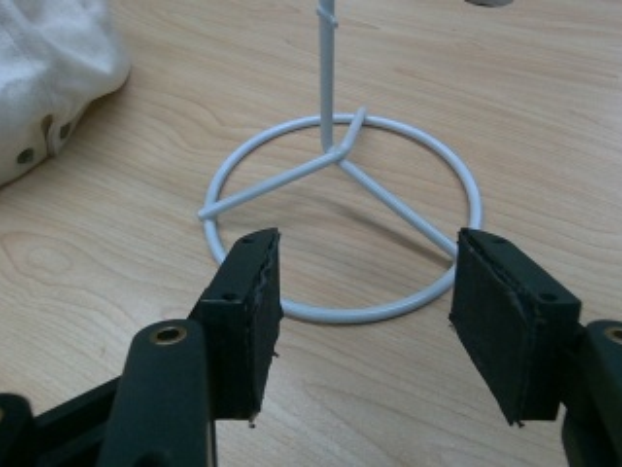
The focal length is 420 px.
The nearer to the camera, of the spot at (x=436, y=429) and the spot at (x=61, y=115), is the spot at (x=436, y=429).
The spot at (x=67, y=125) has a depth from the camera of 24.3 centimetres.
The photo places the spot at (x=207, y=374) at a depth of 6.1 centimetres.
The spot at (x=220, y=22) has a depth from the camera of 34.8 centimetres.
